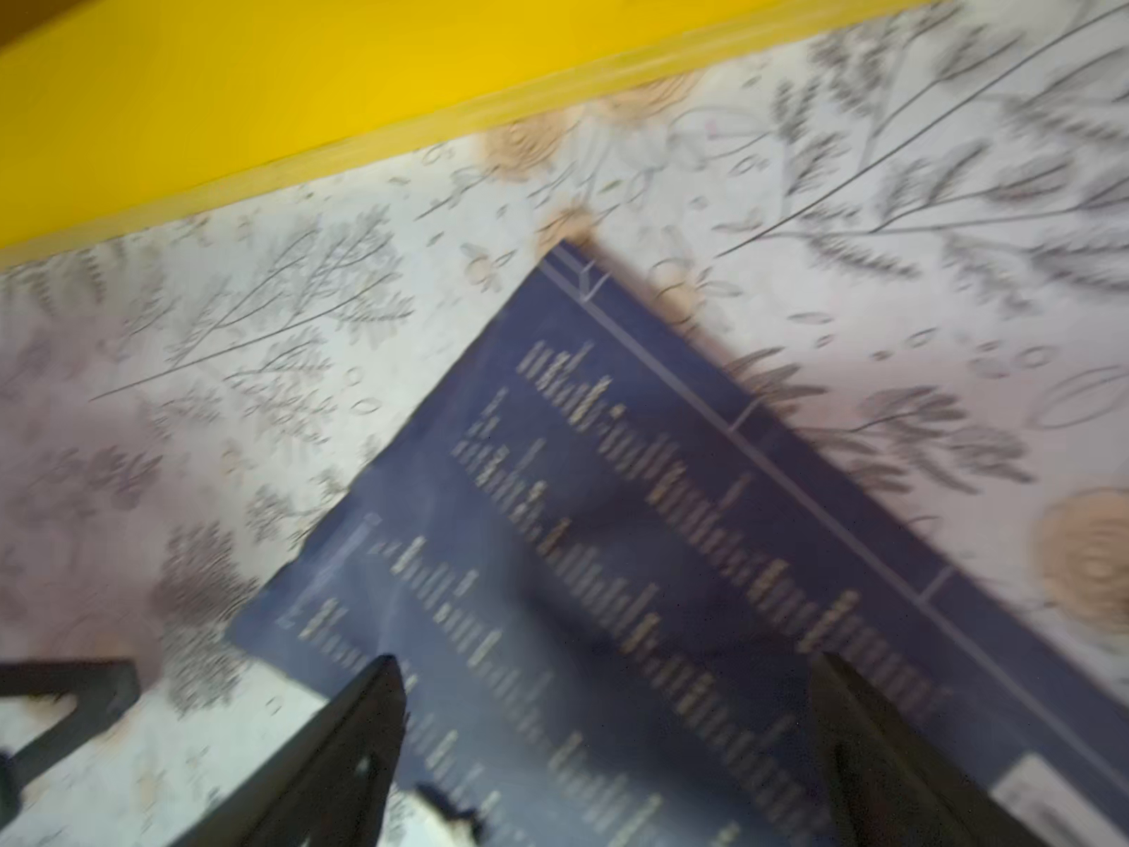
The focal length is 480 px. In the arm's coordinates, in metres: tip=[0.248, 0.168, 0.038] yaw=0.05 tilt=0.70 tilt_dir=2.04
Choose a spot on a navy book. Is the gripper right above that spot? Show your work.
Navy book: at (602, 554)
Spot straight below the gripper: (625, 657)
Error right in the picture ≈ -0.005 m
Error up in the picture ≈ 0.022 m
Picture right, in the arm's axes = (cos(yaw), sin(yaw)) = (cos(0.05), sin(0.05)) = (0.999, 0.050)
Picture up, in the arm's axes = (-sin(yaw), cos(yaw)) = (-0.050, 0.999)
Move = error right × picture right + error up × picture up = -0.005 × (0.999, 0.050) + 0.022 × (-0.050, 0.999) = (-0.006, 0.022) m
Target = tip + move = (0.248, 0.168) + (-0.006, 0.022) = (0.242, 0.190) m
Length of the move = √((-0.006)² + 0.022²) = 0.023 m
Lined up (within 0.02 m)? 0.023 ≥ 0.02, so no
